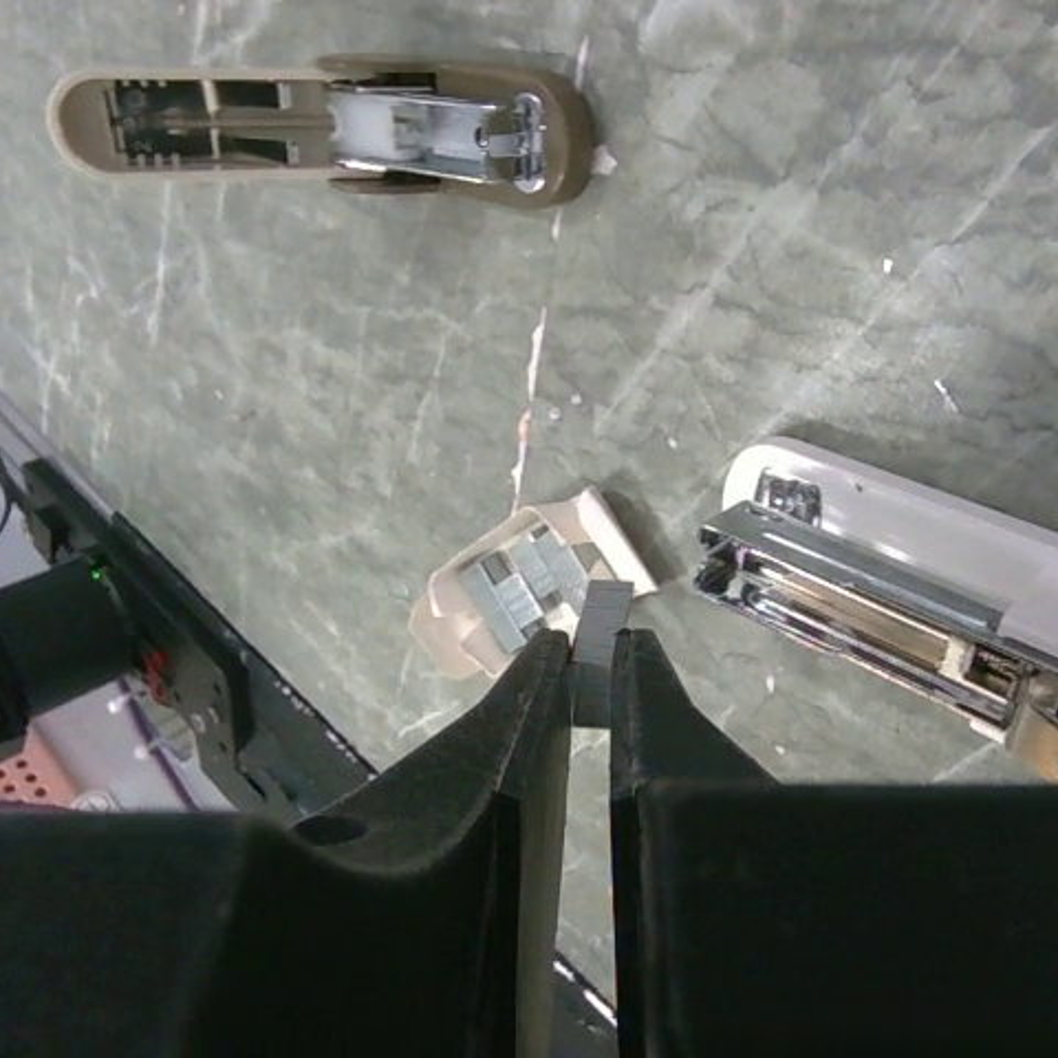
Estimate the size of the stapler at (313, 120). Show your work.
True span ≈ 11.1 cm
Edge pixels: (49, 101), (594, 142)
Span in the image = sqrt((594 - 49)^2 + (142 - 101)^2) = 547 px
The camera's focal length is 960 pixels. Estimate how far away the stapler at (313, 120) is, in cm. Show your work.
Depth = focal length * true span / span in the image = 960 * 11.1 / 547 = 19.5 cm
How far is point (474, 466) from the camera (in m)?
0.261
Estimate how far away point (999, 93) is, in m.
0.143
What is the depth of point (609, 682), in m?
0.116
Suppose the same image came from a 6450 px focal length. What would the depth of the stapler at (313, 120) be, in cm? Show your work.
Depth = focal length * true span / span in the image = 6450 * 11.1 / 547 = 130.9 cm
